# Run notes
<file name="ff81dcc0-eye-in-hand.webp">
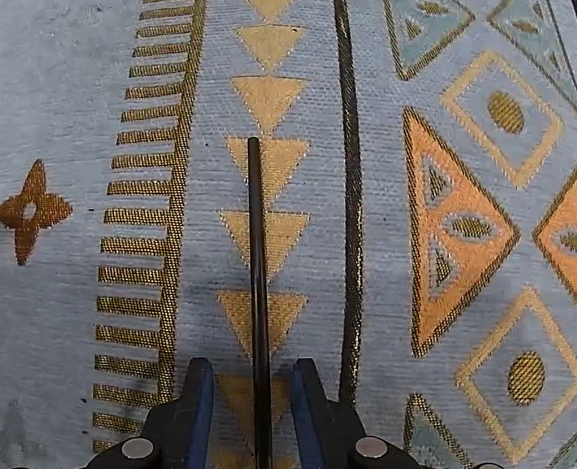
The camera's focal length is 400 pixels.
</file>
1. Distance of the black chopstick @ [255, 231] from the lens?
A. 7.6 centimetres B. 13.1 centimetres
B. 13.1 centimetres
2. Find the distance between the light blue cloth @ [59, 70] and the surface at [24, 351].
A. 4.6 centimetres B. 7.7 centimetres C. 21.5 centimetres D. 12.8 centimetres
D. 12.8 centimetres
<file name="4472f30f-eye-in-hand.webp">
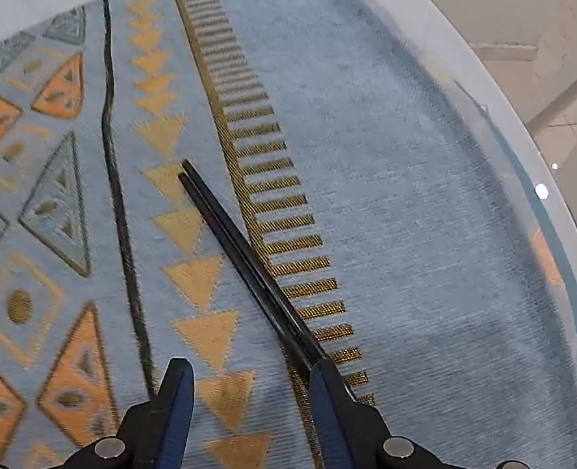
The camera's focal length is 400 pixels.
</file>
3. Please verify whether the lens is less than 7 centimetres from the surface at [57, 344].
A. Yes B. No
B. No
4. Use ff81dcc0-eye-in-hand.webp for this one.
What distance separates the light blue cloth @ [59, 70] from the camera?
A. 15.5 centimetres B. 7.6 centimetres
A. 15.5 centimetres
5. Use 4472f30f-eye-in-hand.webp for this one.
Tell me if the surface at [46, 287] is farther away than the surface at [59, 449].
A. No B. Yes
B. Yes
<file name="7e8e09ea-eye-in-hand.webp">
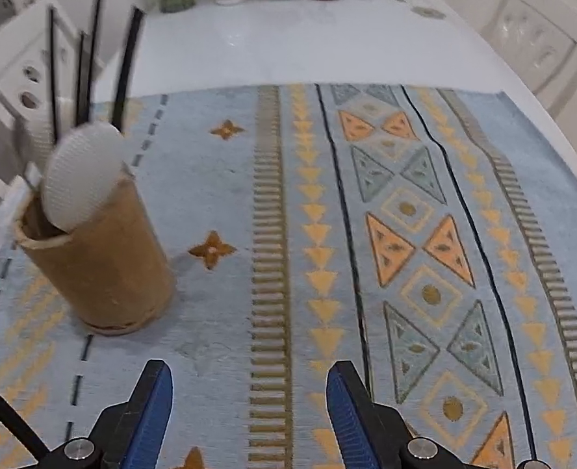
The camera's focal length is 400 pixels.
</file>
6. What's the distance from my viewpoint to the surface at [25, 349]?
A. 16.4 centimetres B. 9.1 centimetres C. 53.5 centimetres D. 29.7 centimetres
D. 29.7 centimetres
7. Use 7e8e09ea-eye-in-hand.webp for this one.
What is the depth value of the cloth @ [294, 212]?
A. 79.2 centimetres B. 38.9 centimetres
B. 38.9 centimetres
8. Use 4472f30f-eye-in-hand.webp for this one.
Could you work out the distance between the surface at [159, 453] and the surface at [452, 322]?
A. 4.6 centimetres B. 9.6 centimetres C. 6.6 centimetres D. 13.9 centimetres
D. 13.9 centimetres
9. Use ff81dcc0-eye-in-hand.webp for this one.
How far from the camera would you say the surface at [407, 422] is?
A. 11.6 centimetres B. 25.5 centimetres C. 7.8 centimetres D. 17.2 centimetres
A. 11.6 centimetres
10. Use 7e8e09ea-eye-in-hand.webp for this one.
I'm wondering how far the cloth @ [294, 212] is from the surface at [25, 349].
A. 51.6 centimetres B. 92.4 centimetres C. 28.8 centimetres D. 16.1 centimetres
C. 28.8 centimetres
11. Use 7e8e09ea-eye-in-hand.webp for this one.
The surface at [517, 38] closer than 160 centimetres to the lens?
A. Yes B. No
A. Yes
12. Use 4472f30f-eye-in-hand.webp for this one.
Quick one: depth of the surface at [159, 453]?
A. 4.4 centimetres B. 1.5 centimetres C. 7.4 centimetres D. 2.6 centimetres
C. 7.4 centimetres
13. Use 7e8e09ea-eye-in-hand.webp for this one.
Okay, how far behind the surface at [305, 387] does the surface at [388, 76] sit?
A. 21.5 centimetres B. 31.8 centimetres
B. 31.8 centimetres
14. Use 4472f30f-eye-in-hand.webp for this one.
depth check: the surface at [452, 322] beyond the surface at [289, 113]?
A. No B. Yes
A. No
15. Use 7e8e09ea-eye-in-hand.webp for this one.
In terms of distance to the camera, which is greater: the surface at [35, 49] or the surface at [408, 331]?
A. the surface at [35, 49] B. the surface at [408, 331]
A. the surface at [35, 49]
